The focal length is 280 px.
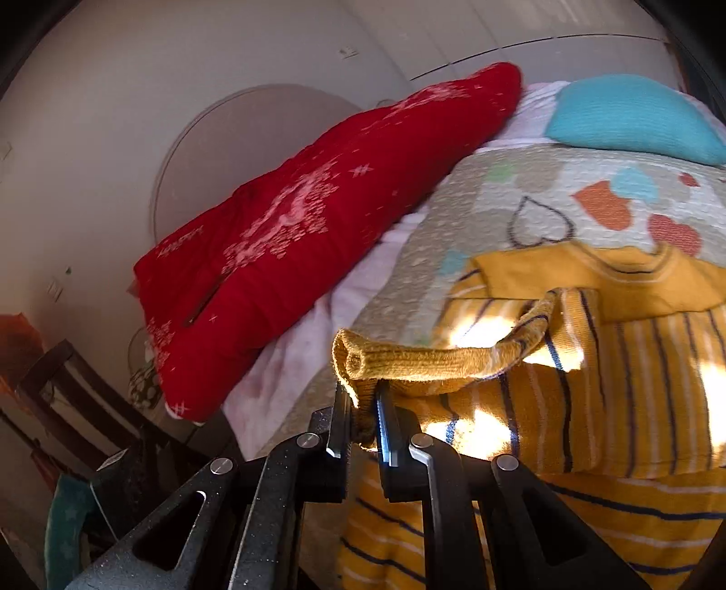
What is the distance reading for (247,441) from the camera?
36.3 cm

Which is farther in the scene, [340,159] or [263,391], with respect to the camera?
[340,159]

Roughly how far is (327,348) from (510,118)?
2.921 ft

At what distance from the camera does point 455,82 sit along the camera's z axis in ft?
2.03

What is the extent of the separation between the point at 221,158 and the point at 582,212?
133.6 cm

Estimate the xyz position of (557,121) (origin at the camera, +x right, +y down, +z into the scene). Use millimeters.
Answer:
(360, -346, 317)

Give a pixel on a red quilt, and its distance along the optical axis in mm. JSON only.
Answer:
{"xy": [291, 236], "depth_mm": 464}

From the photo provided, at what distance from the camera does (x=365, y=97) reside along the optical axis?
1.47 m

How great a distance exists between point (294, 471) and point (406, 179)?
53.2 centimetres

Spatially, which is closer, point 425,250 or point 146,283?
point 425,250

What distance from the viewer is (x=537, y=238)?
30.8 cm

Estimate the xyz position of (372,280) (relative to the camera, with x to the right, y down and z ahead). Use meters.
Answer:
(0.024, -0.054, 0.466)

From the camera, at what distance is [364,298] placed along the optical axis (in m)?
0.44

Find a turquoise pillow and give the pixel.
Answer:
[635,118]

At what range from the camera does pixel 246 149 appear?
42.94 inches

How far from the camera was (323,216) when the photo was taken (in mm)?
463

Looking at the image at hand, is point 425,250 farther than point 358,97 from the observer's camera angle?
No

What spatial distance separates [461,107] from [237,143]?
3.374 feet

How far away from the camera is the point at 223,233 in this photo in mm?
724
